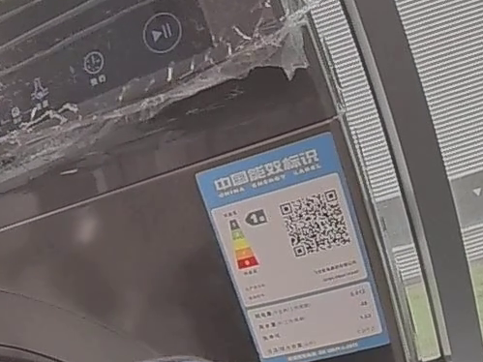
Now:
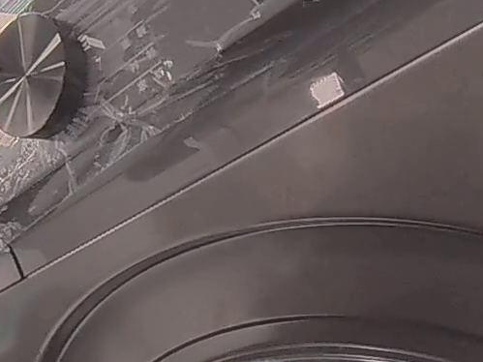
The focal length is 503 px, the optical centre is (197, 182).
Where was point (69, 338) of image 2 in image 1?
out of view
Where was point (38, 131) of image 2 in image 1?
out of view
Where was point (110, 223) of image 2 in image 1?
out of view
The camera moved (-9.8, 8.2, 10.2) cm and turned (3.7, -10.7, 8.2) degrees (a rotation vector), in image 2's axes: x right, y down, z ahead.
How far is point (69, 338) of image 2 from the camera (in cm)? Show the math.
Match in image 1: out of view, so can't triangulate
Estimated depth ≈ 27.9 cm
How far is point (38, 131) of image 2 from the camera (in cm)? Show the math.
Match in image 1: out of view, so can't triangulate
Estimated depth ≈ 22.3 cm
